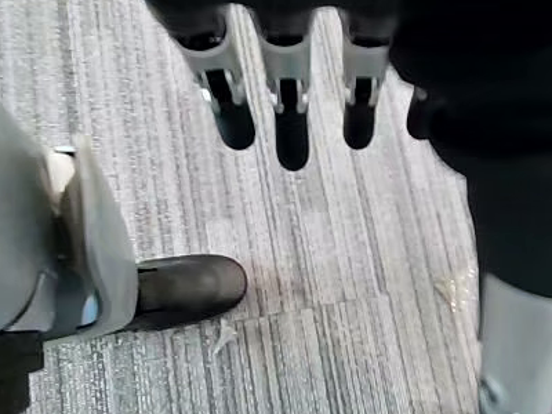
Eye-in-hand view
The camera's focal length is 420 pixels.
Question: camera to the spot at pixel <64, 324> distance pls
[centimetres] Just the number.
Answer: 20.1

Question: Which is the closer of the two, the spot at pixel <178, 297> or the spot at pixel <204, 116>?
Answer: spot at pixel <178, 297>

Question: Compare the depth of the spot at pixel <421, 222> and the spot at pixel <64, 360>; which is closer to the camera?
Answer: spot at pixel <64, 360>

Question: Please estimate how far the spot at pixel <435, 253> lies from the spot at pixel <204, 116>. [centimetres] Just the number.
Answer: 31.8

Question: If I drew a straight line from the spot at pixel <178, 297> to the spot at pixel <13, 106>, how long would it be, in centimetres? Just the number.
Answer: 25.1

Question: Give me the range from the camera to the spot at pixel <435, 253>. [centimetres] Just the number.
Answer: 50.0

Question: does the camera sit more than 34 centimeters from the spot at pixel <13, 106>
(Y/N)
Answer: Y

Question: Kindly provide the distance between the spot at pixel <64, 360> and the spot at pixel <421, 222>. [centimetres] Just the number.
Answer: 40.8

